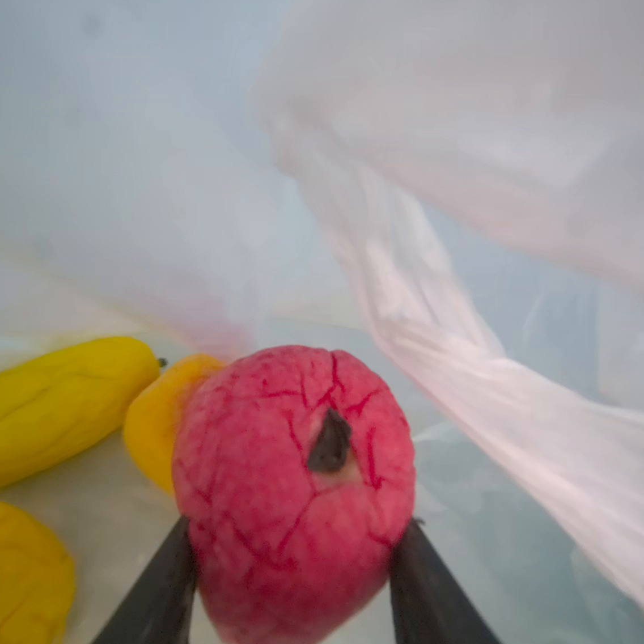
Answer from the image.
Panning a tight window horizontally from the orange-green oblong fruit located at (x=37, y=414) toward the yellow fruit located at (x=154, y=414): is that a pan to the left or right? Right
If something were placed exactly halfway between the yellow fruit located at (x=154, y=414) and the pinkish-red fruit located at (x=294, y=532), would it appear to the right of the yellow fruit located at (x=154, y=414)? Yes
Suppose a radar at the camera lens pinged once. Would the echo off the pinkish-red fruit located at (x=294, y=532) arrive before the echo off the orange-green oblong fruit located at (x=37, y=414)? Yes
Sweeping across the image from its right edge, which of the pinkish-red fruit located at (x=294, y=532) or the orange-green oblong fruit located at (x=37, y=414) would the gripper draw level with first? The pinkish-red fruit
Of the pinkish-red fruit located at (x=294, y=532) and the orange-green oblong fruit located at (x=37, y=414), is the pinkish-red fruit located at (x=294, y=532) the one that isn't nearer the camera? No
